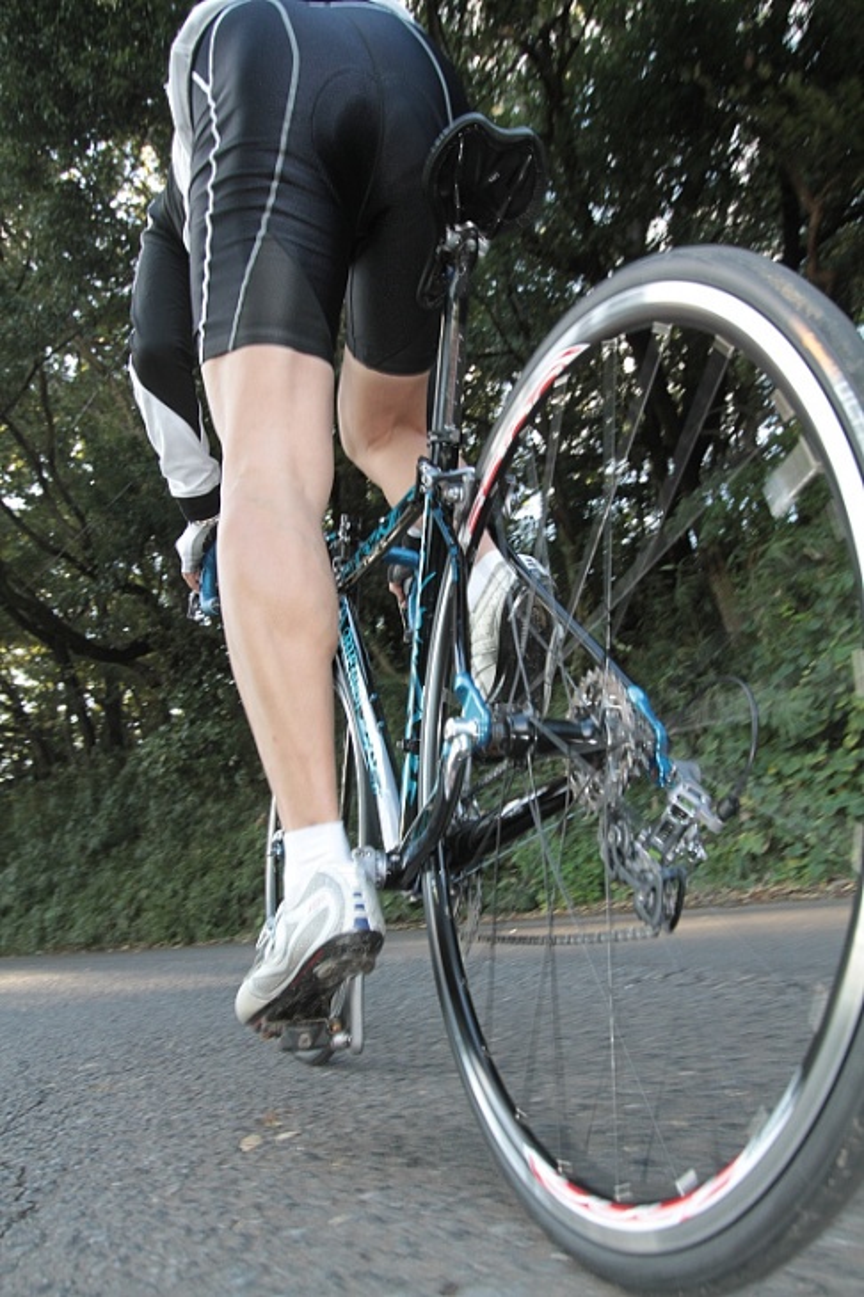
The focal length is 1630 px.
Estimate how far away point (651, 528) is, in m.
1.656
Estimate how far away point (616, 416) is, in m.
1.700
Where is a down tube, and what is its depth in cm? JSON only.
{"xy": [368, 724], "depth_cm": 217.6}
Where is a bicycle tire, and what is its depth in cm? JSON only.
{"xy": [354, 828], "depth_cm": 235.2}
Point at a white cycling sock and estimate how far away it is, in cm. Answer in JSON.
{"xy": [313, 853], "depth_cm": 180.6}
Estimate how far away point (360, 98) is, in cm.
195.6
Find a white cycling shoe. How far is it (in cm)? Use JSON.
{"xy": [313, 947], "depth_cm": 178.0}
